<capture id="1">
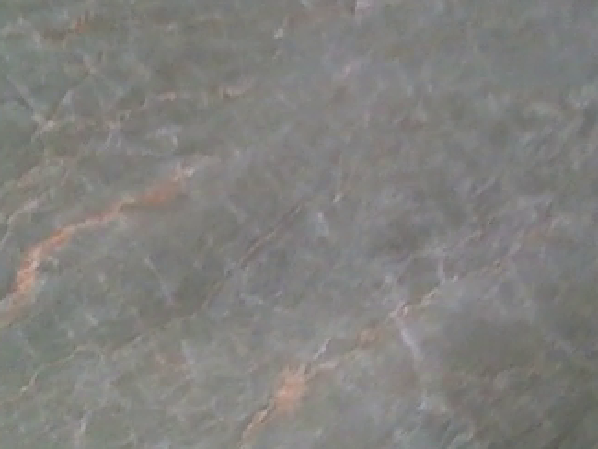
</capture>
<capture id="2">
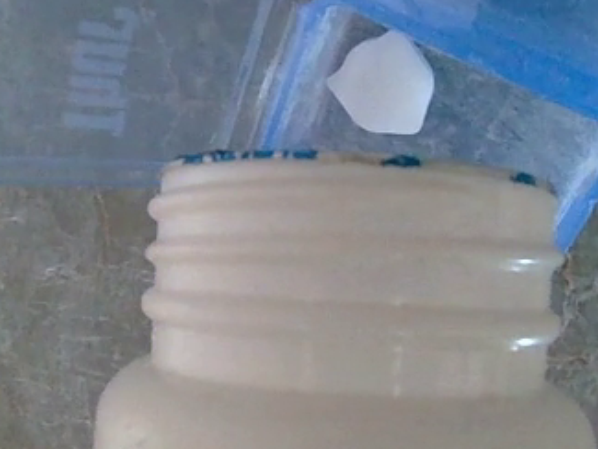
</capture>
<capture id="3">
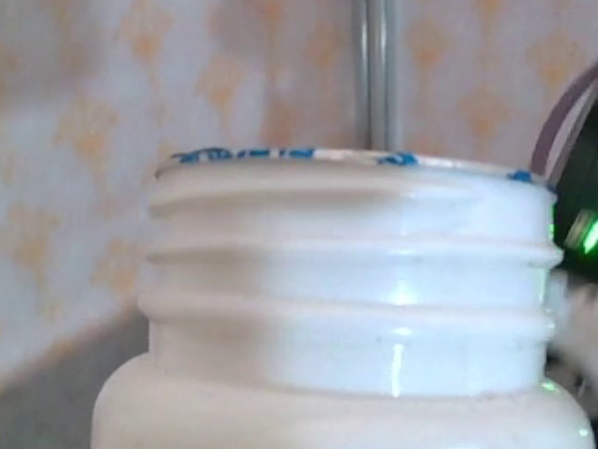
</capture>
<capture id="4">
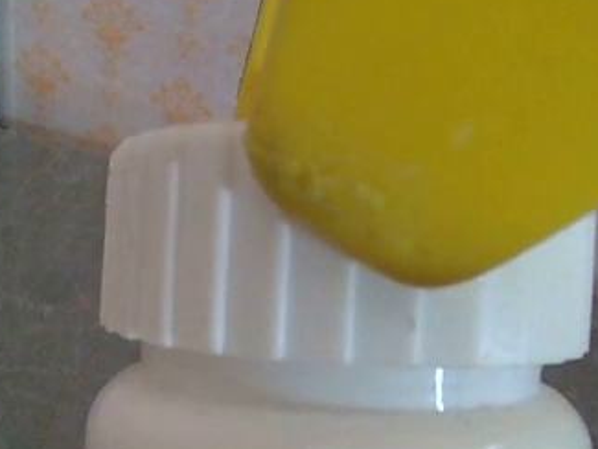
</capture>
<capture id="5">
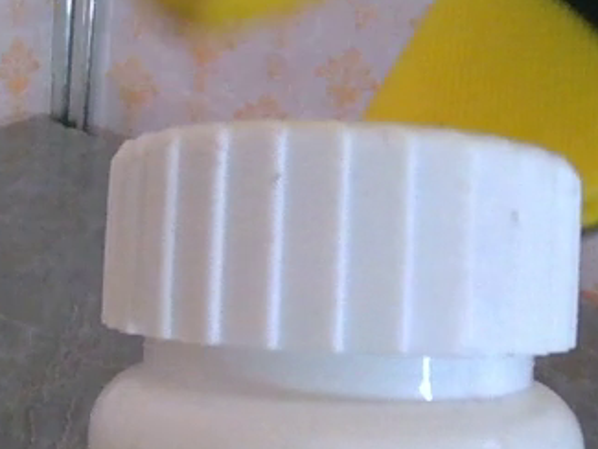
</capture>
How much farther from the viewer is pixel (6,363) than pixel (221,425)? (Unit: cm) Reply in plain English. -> The depth offset of pixel (6,363) relative to pixel (221,425) is 31 centimetres.
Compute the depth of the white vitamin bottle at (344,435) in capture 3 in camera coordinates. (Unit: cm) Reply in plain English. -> The white vitamin bottle at (344,435) in capture 3 appears at a camera distance of 5 centimetres.
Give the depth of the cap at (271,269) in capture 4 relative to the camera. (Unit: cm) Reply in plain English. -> The distance from the camera to the cap at (271,269) in capture 4 is 5 centimetres.
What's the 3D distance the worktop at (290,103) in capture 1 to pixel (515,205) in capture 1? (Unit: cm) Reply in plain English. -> The direct distance between the worktop at (290,103) in capture 1 and pixel (515,205) in capture 1 works out to 13 centimetres.
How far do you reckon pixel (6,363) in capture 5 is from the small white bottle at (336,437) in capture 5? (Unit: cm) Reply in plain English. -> The real-world distance between pixel (6,363) in capture 5 and the small white bottle at (336,437) in capture 5 is approximately 35 centimetres.
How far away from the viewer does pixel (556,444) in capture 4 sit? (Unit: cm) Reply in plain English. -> The range from the camera to pixel (556,444) in capture 4 is 6 centimetres.
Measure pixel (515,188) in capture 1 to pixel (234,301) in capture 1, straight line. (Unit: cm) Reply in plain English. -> The Euclidean distance from pixel (515,188) in capture 1 to pixel (234,301) in capture 1 measures 16 centimetres.
